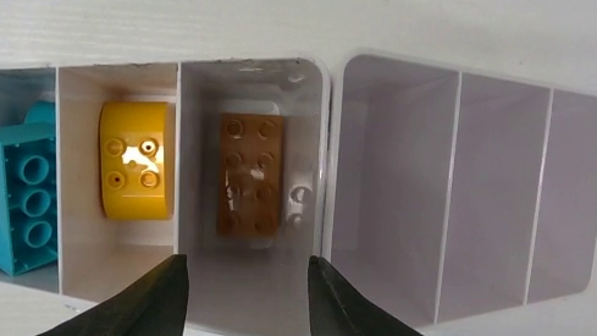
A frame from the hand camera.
How far in front of the tool tip does the orange-brown lego located at (252,137) sit along the gripper's pointing direction, ignoring sideways offset?

11.2 centimeters

